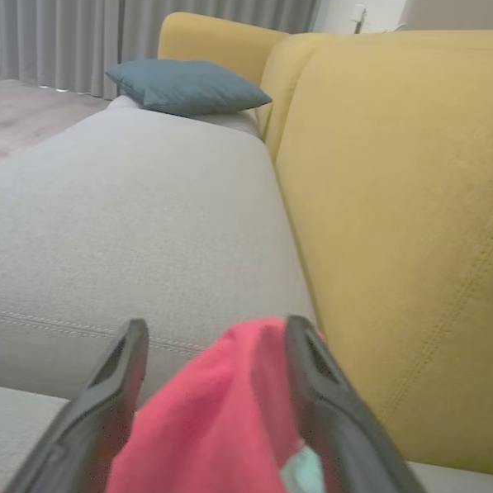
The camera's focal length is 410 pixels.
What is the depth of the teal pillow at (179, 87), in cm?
148.2
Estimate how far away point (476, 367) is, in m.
0.344
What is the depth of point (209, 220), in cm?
62.7
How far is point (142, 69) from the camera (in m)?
1.450
